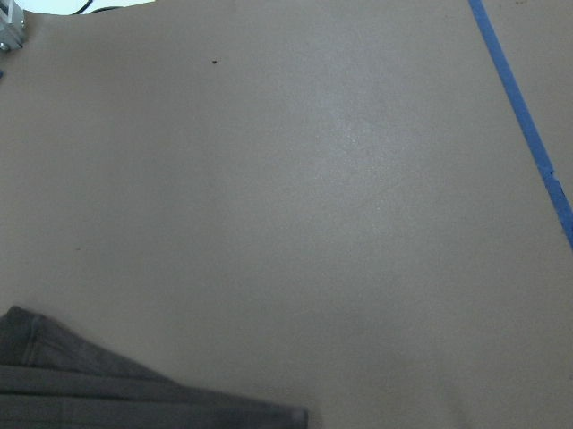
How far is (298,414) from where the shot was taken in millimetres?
242

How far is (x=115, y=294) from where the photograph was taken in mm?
276

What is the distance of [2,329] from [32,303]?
0.025m

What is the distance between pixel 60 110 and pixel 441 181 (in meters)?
0.297

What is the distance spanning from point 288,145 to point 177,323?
14.6 cm

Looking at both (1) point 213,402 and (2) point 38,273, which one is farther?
(2) point 38,273

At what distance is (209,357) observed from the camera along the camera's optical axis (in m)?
0.257

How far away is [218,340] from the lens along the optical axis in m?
0.260

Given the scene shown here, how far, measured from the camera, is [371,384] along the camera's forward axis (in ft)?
0.805

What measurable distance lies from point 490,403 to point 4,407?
0.292 m

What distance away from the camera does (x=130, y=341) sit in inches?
10.40

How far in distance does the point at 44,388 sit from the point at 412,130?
0.299 m

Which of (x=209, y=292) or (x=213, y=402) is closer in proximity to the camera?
(x=213, y=402)

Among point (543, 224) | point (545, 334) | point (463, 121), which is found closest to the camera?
point (545, 334)

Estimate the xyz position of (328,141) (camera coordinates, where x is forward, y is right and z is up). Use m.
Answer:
(0.303, 0.030, 0.052)

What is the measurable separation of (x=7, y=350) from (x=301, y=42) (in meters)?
0.306

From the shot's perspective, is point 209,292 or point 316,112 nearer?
point 209,292

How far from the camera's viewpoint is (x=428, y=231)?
27.5cm

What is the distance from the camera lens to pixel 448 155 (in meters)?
0.292

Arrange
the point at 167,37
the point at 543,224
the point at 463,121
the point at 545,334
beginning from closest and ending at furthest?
the point at 545,334 < the point at 543,224 < the point at 463,121 < the point at 167,37

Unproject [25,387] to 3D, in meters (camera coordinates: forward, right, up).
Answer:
(0.258, -0.164, -0.109)

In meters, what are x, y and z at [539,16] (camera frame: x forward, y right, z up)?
(0.328, 0.200, 0.157)

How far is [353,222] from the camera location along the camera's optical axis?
28.1cm
